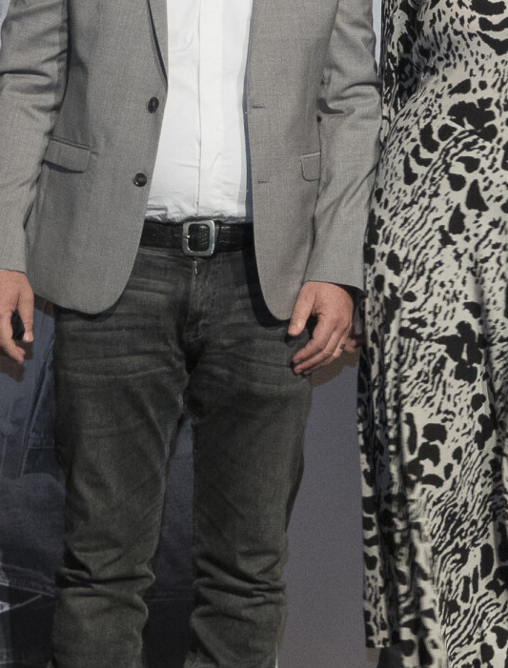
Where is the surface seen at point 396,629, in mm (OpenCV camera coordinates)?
(236, 486, 2587)

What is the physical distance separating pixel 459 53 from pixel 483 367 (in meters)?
0.51

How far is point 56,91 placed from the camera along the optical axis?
8.59 ft

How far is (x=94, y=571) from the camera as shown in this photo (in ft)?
8.58

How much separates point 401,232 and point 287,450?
1.39 ft

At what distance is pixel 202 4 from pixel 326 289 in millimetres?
510

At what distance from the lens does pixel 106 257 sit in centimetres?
252

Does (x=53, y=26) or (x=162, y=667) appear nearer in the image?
(x=53, y=26)

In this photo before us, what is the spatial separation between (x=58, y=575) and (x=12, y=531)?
1.55ft

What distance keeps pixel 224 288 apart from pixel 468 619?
67 centimetres

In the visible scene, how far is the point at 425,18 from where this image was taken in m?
2.53

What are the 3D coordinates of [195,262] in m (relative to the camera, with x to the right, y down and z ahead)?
(-0.09, -0.12, 2.58)

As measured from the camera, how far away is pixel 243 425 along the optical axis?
2.62 metres

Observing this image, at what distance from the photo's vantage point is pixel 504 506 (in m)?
2.51

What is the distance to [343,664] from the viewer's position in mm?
3130

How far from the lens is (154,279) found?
257 cm

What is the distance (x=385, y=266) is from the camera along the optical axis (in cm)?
250

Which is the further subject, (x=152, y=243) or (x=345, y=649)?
(x=345, y=649)

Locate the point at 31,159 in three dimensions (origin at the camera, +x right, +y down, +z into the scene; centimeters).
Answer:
(-36, -29, 258)

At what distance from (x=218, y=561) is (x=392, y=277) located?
0.58 metres

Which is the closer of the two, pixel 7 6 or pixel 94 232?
pixel 94 232
